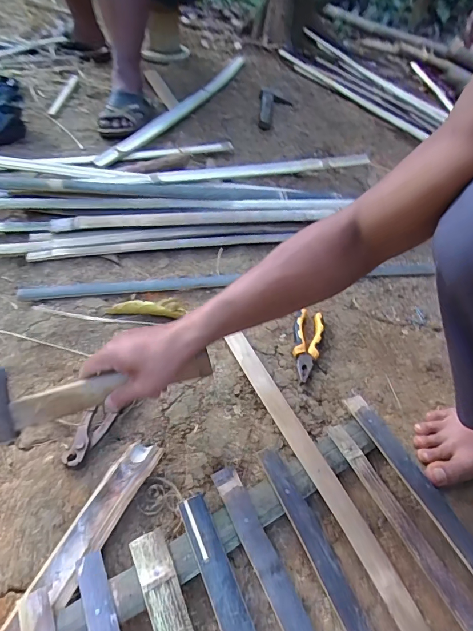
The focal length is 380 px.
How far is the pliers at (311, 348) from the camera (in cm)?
63.0
